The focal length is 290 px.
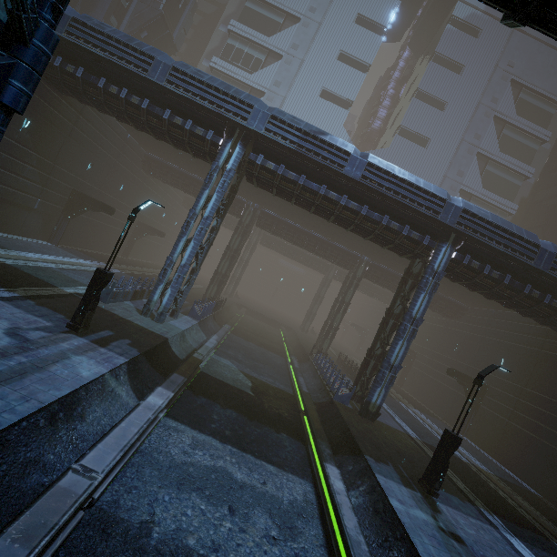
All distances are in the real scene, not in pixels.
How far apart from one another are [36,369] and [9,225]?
18.9m

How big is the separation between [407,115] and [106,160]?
4029 centimetres

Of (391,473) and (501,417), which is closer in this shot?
(391,473)

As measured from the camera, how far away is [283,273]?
75.7 meters

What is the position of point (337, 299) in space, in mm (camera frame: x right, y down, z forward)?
(6918, 2547, 34417)

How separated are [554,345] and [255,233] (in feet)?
121

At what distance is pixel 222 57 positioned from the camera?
42.9 meters

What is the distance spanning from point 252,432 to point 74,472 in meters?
7.24

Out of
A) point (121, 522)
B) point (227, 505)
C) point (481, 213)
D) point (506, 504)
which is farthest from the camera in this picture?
point (481, 213)

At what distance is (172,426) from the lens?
9.82 metres

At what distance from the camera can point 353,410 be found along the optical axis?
684 inches

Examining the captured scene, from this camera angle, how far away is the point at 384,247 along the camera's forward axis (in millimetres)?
18941

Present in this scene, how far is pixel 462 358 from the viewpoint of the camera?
3005cm

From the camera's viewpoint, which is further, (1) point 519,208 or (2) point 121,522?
(1) point 519,208

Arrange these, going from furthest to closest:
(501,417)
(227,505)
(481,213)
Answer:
1. (501,417)
2. (481,213)
3. (227,505)

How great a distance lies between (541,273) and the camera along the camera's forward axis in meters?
17.0

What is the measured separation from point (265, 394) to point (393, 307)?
1013 cm

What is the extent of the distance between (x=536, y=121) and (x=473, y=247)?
4437cm

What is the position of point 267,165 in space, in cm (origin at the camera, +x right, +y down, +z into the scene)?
(-66, -649, 1682)

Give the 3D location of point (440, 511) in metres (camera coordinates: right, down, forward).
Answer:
(5.71, 8.27, 10.21)

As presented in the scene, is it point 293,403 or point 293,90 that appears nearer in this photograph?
point 293,403

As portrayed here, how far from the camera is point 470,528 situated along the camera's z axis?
10.1 m

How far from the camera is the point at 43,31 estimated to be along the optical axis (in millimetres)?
4239
